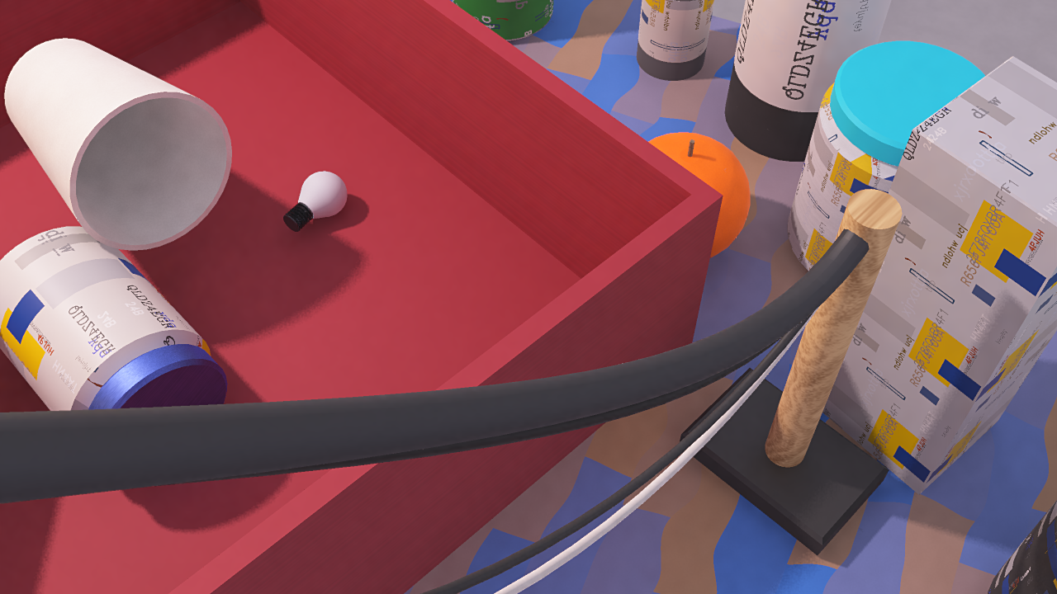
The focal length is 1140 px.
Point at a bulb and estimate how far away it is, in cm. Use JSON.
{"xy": [317, 200], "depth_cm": 62.2}
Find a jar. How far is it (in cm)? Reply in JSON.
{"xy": [98, 329], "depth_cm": 50.5}
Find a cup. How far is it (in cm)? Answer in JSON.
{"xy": [131, 155], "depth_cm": 61.1}
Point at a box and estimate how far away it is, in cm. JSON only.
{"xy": [959, 279], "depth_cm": 44.2}
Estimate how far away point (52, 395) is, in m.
0.508
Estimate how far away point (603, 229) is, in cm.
56.8
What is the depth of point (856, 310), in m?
0.435
